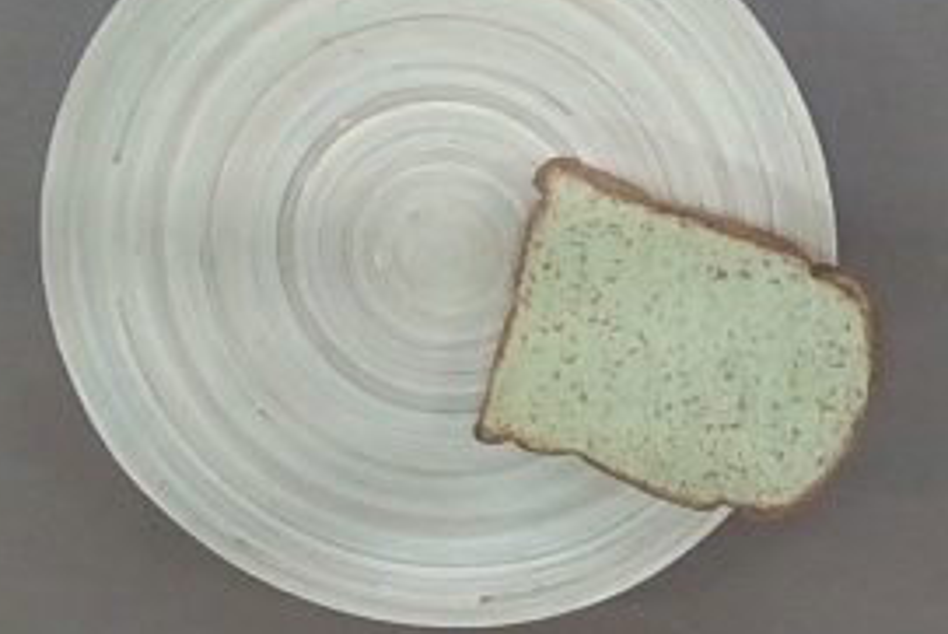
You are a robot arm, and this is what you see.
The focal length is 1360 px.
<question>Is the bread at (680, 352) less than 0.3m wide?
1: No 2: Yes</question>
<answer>2</answer>
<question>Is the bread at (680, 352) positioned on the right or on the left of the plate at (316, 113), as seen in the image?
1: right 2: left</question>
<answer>1</answer>
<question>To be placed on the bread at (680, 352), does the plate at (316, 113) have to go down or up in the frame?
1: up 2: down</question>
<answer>2</answer>
